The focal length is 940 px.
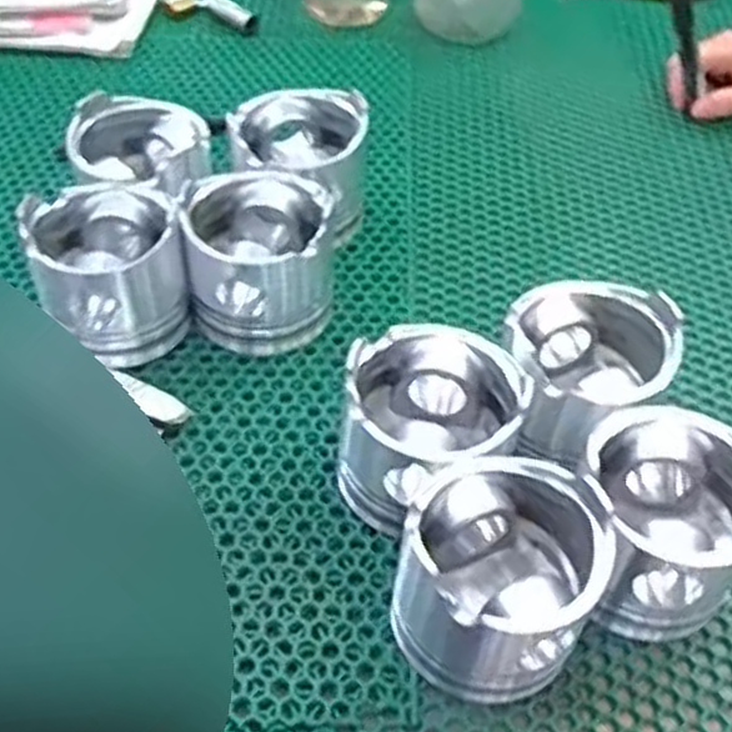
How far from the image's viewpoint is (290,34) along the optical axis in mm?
878

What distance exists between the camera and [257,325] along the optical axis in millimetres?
595

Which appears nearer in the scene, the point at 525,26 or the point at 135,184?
the point at 135,184

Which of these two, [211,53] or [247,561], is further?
[211,53]

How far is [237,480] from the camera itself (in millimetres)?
526

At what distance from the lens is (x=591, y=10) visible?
2.982 feet

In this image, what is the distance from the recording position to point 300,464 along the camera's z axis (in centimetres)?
53.7

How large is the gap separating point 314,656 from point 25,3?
66.3 cm

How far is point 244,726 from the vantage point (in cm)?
43.1

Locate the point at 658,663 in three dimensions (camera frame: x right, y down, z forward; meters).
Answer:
(0.146, 0.149, 0.468)

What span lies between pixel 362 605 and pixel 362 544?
0.036m

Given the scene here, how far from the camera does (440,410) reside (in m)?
0.524

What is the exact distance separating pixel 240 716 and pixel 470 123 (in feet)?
1.754

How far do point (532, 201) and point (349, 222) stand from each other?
0.148 m

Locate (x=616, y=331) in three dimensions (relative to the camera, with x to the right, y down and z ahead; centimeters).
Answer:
(14.5, -1.9, 55.5)

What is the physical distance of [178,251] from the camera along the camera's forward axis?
55.5 cm

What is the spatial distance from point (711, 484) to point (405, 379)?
0.166 meters

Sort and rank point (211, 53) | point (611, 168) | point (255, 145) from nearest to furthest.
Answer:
point (255, 145), point (611, 168), point (211, 53)

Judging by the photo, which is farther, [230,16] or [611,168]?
[230,16]

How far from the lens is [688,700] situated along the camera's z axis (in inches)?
17.96

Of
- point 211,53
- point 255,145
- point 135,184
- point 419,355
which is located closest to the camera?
point 419,355

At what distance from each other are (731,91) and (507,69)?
0.187 meters

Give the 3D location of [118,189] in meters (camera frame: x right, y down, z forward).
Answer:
(-0.153, -0.109, 0.582)
